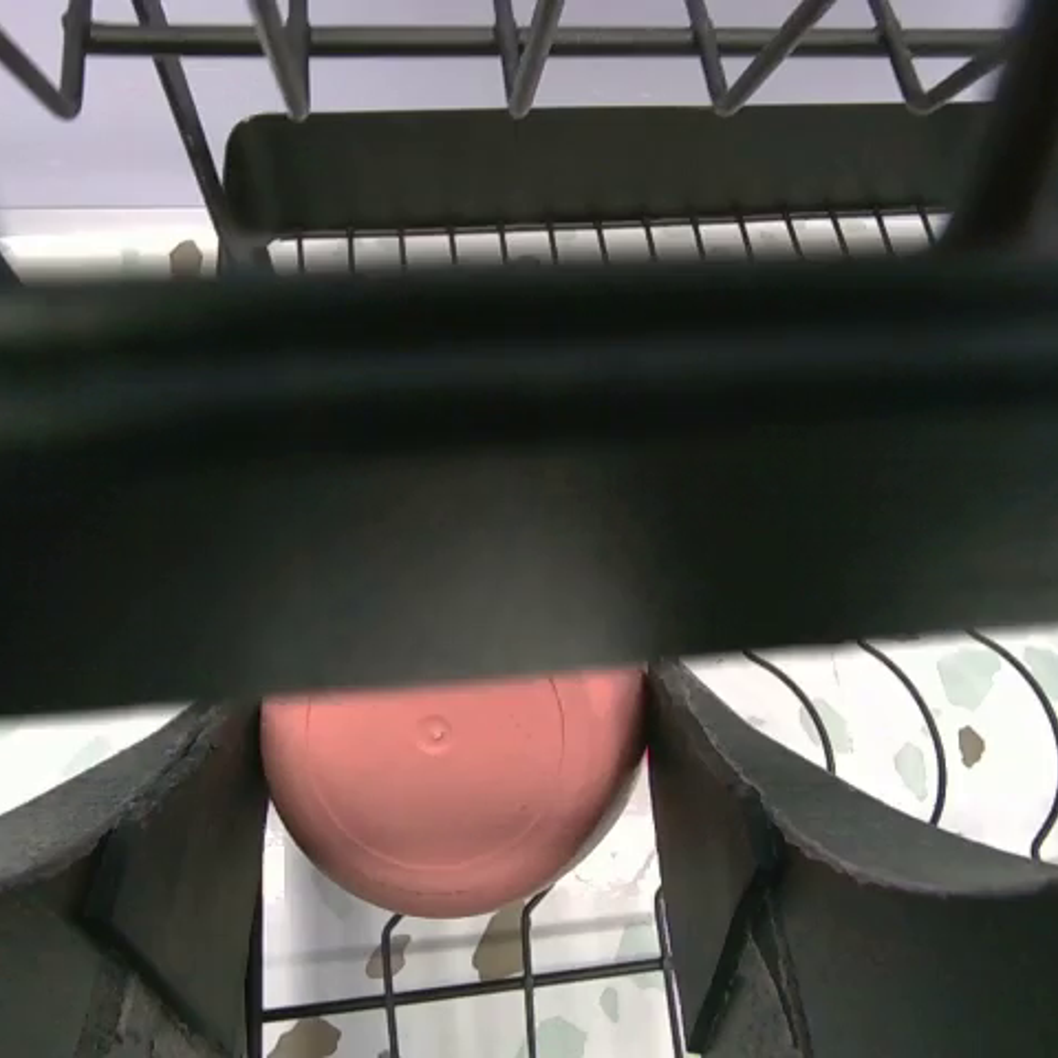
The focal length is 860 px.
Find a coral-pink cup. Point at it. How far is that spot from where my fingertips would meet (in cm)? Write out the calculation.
Where the fingertips would meet: pixel (471, 678), depth ≈ 14.8 cm
Coral-pink cup: pixel (450, 796), depth ≈ 12.2 cm
Ahead = object depth - fingertip depth = 12.2 - 14.8 = -2.6 cm
Right of the fingertips ≈ -0.2 cm
Down from the fingertips ≈ 1.3 cm
Total distance = √(ahead² + right² + down²) = √((-2.6)² + (-0.2)² + 1.3²) = 2.9 cm
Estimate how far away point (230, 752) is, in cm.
11.0
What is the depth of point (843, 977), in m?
0.06
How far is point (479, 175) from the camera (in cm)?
29.0
